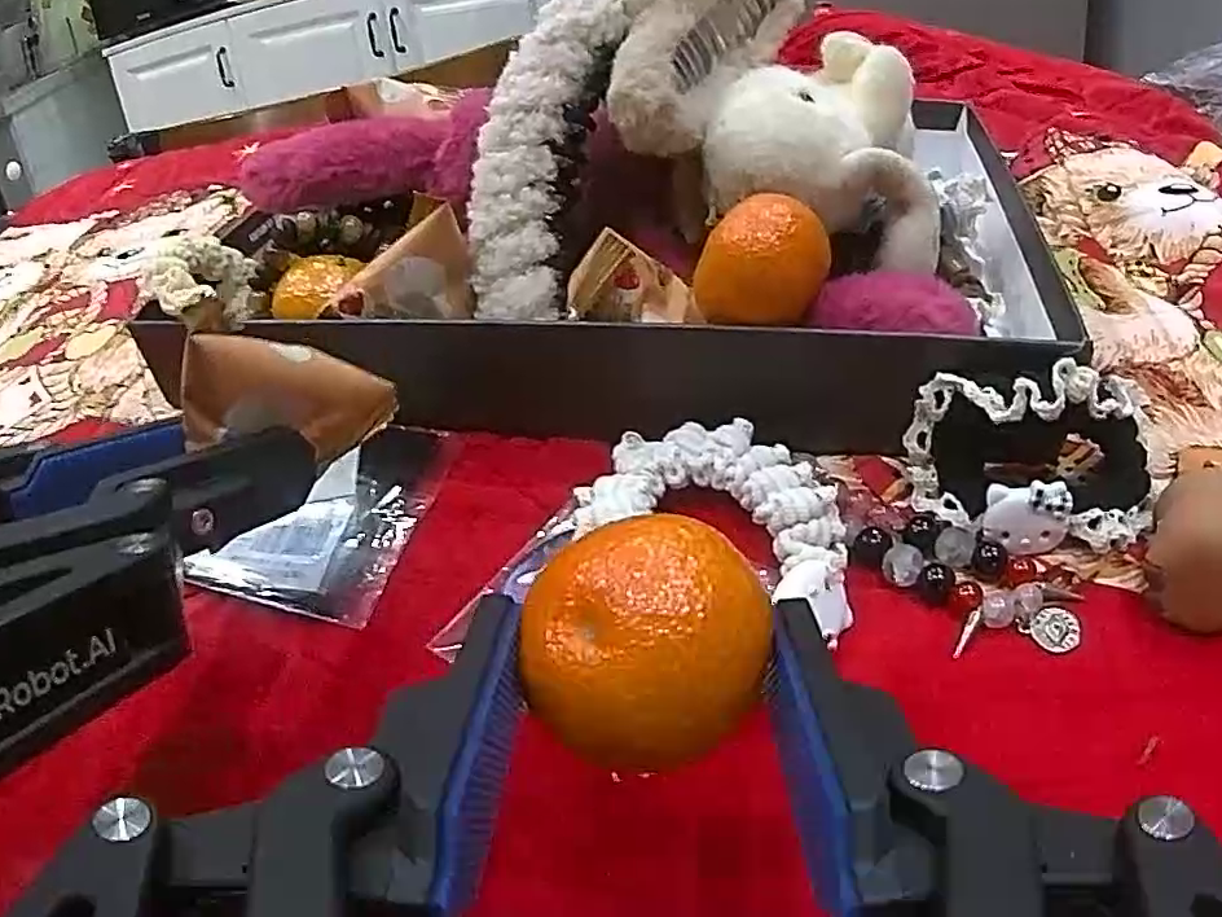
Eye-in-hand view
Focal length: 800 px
Query: From the camera's angle, does the brown ball head right if it's pushed away from the tangerine near (645, 623)?
A: no B: yes
Result: B
Query: For someone standing behind the camera and facing the same way, is the tangerine near (645, 623) to their right or left of the brown ball?
A: right B: left
Result: B
